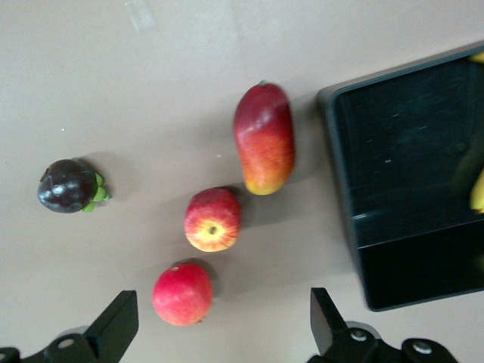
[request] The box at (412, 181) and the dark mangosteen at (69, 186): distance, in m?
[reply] About 0.405 meters.
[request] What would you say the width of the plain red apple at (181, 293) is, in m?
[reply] Around 0.079 meters across.
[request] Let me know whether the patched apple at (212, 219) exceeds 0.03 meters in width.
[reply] Yes
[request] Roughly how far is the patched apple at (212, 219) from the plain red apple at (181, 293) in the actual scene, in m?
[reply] They're about 0.114 meters apart.
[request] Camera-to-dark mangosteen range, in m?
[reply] Somewhere near 0.322 meters.
